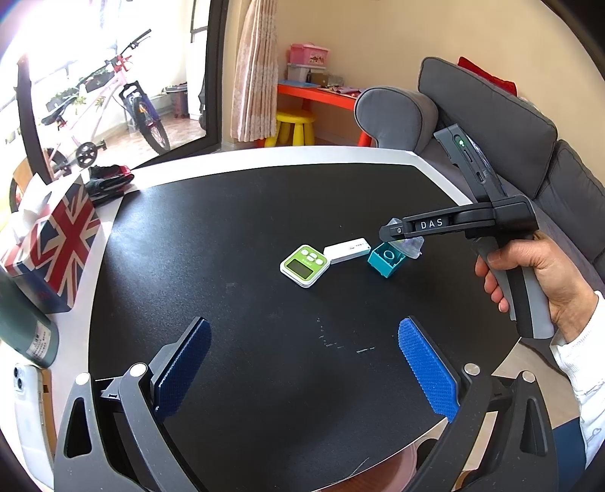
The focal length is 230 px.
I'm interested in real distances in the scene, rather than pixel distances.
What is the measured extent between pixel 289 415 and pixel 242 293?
0.12 metres

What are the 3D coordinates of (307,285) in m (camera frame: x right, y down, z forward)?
(0.002, 0.029, 0.233)

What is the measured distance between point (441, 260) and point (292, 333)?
235 millimetres

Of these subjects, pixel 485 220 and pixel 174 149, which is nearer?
pixel 485 220

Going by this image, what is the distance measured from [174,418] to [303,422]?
0.11m

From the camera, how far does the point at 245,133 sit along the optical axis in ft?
3.86

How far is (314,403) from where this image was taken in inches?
6.40

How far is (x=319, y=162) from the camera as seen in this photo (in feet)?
1.43

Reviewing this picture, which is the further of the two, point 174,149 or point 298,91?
point 174,149

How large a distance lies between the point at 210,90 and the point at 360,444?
157.6 cm

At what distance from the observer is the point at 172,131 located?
159.6cm

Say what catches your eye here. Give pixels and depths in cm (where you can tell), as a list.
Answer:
- Union Jack tissue box [48,246]
- teal block [385,259]: 25.3 cm
- phone [28,409]
- cup [412,246]: 25.6 cm
- black-red cloth [107,182]
- green bottle [26,326]

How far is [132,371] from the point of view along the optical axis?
0.06m

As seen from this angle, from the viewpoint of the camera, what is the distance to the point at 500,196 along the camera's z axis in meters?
0.13

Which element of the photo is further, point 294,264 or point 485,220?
point 294,264

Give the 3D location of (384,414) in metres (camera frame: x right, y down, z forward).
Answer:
(0.068, 0.135, 0.158)

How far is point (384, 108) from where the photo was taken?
22.45 inches

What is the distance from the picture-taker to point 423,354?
0.271 feet
